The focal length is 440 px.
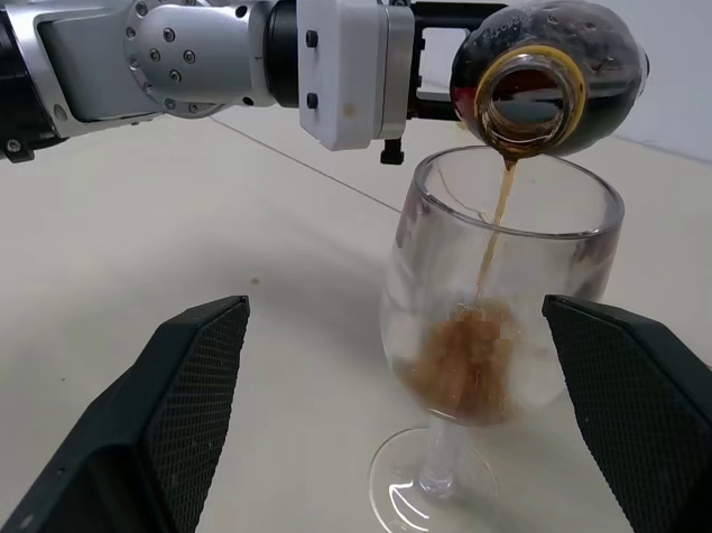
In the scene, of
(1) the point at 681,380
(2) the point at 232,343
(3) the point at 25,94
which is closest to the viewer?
(1) the point at 681,380

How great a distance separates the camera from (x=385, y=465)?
246 mm

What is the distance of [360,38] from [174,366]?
0.425ft

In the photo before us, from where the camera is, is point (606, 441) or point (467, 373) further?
point (467, 373)

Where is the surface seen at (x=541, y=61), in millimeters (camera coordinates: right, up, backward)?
(49, 55, -116)

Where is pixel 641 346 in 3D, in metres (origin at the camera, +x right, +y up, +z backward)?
(0.047, -0.013, -0.072)

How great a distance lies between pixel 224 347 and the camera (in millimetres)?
87

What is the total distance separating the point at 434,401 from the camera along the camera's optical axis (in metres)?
0.158

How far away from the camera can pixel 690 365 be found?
6.7cm

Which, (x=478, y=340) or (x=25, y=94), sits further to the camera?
(x=25, y=94)

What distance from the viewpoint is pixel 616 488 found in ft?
0.249

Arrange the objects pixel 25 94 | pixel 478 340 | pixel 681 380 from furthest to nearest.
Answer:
1. pixel 25 94
2. pixel 478 340
3. pixel 681 380

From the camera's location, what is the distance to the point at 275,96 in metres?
0.216

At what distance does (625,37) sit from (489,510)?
0.718 ft

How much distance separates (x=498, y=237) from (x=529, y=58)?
0.049 metres

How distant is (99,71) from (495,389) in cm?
22.9

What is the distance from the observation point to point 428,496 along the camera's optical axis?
233 mm

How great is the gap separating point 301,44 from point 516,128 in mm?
90

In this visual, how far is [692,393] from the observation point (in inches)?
2.44

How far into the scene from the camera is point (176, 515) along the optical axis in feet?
0.207

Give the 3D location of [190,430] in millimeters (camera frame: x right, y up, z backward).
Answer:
(-26, -26, -68)
